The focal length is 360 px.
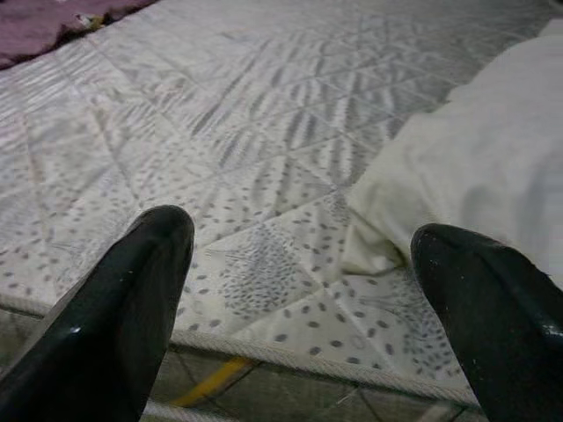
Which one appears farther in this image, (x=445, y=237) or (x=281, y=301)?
(x=281, y=301)

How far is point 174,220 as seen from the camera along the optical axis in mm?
92

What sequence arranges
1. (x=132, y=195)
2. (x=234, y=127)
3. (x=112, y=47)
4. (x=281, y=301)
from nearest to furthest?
(x=281, y=301) < (x=132, y=195) < (x=234, y=127) < (x=112, y=47)

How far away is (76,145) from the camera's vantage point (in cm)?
50.4

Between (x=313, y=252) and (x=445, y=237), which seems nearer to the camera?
(x=445, y=237)

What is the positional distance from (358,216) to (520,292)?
0.26 m

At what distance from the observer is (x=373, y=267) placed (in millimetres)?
319

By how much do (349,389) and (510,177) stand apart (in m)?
0.18

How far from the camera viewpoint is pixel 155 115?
0.56 m

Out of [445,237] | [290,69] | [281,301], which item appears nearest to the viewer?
[445,237]

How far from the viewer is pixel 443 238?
0.09 meters

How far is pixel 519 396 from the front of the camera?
6.3 cm

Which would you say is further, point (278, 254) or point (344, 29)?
point (344, 29)

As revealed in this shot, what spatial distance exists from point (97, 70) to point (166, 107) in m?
0.27

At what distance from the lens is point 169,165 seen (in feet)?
1.49

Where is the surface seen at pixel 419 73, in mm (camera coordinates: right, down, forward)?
(260, -263, 683)

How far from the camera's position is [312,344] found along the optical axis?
0.888ft

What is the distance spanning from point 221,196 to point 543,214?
0.974 feet

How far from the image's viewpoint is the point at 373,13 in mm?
1035

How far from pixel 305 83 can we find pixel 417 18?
56.9 cm

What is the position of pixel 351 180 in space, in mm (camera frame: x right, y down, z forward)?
(80, -36, 424)

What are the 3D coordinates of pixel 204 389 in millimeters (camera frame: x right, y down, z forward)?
(-61, 138, 276)

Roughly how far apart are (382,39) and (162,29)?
1.878 ft
